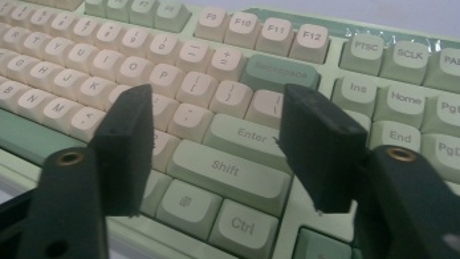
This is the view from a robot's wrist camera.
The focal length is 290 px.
the Shift key at column 233, row 177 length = 48 mm
farther of the green spacebar and the Shift key at column 233, row 177 = The green spacebar
the Shift key at column 233, row 177 span across = 16 mm
the keyboard range from camera = 180 mm
